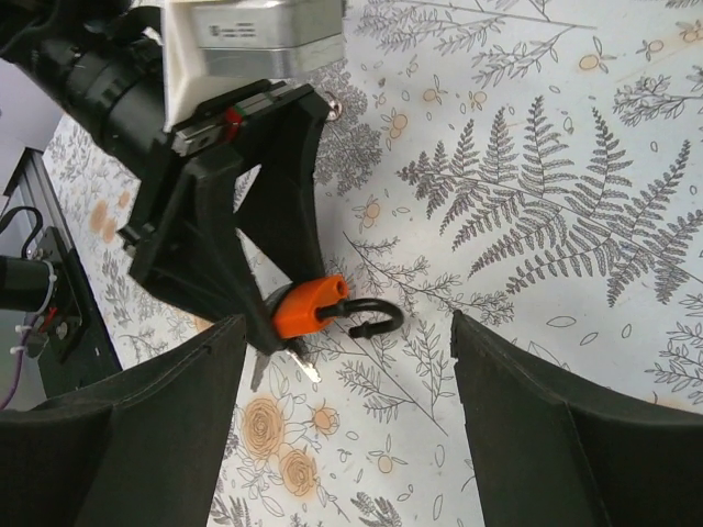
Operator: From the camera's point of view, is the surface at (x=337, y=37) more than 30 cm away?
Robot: no
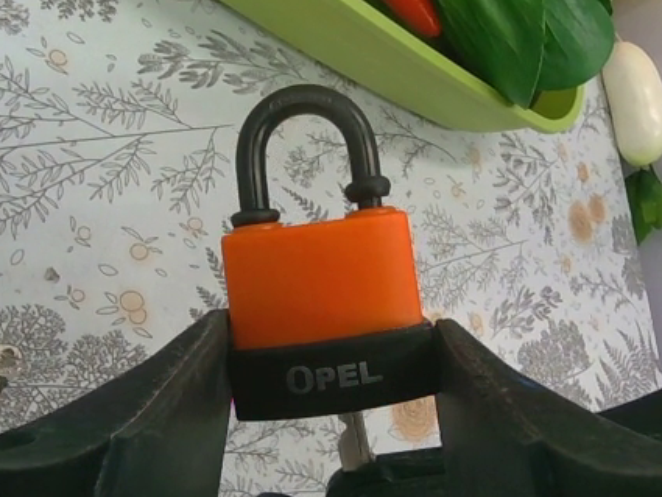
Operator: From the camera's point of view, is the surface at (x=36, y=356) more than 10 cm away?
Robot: yes
